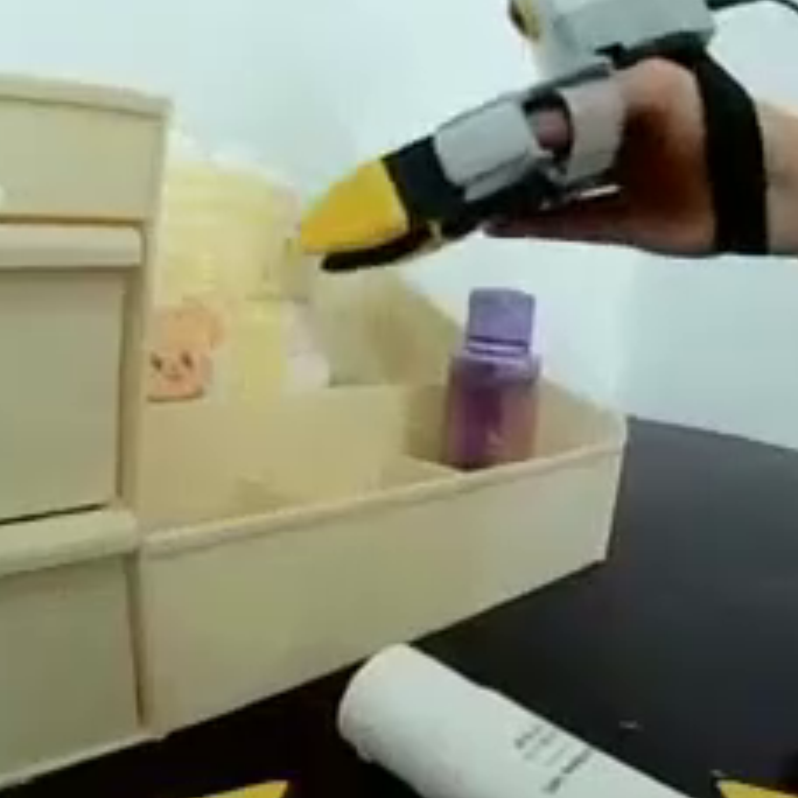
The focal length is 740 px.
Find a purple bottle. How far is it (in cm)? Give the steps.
Pixel: (495, 372)
Endpoints: (450, 376), (538, 381)
Apparent size = sqrt((538 - 450)**2 + (381 - 376)**2) = 88 px
Real size ~ 3.5 cm
Distance = focal length * real size / apparent size = 740 * 3.5 / 88 = 29.4 cm
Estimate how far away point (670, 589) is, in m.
0.294
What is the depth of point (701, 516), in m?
0.402
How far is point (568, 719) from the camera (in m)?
0.195
